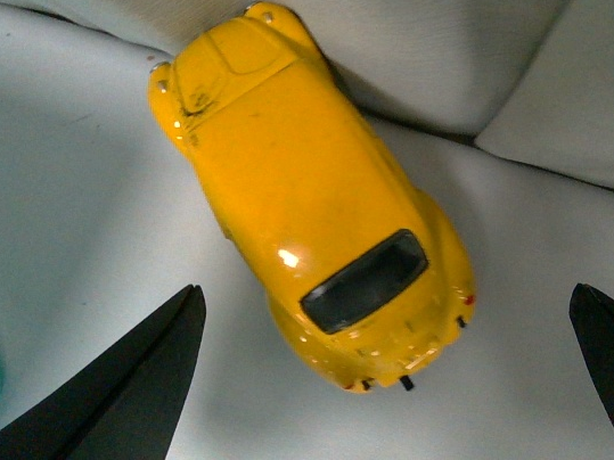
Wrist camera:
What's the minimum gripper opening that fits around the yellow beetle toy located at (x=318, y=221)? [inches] Something like 1.5 in.
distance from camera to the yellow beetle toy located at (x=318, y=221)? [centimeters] The yellow beetle toy located at (x=318, y=221) sits about 8.9 cm away.
